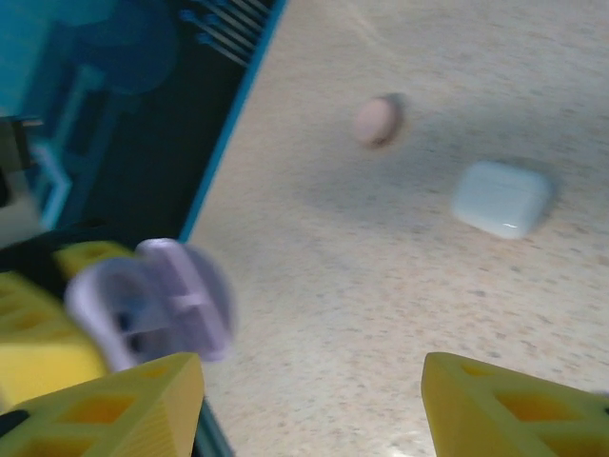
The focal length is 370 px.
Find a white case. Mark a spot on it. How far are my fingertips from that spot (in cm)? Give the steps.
Where the fingertips would meet: pixel (311, 370), depth ≈ 9.3 cm
White case: pixel (502, 197), depth ≈ 22.8 cm
Ahead = object depth − fingertip depth = 22.8 − 9.3 = 13.5 cm
Right of the fingertips ≈ 12.0 cm
Down from the fingertips ≈ -5.6 cm
Straight-line distance = √(ahead² + right² + down²) = √(13.5² + 12.0² + (-5.6)²) = 18.9 cm
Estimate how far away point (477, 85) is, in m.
0.293
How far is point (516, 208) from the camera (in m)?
0.221
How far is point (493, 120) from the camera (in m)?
0.272
